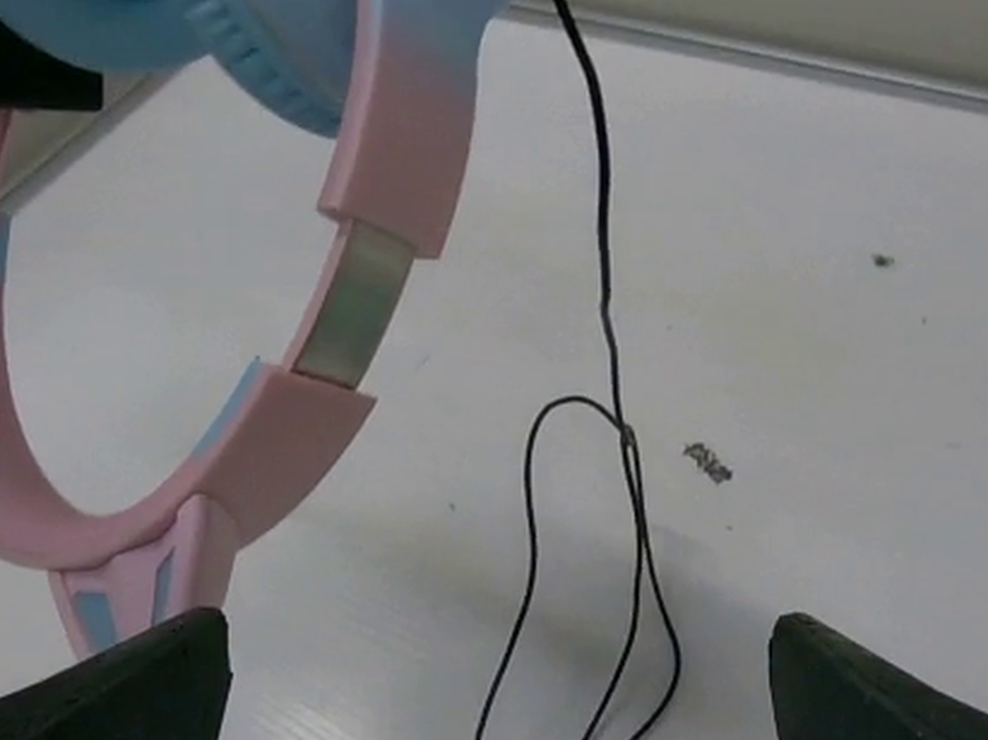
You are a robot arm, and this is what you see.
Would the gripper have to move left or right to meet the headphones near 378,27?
left
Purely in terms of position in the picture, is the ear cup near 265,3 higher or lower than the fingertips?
higher
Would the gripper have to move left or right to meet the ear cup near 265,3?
left
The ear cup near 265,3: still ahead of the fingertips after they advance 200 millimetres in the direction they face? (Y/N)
N
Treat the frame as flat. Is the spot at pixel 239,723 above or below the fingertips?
below
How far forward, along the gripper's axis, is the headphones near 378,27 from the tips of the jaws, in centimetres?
9.8
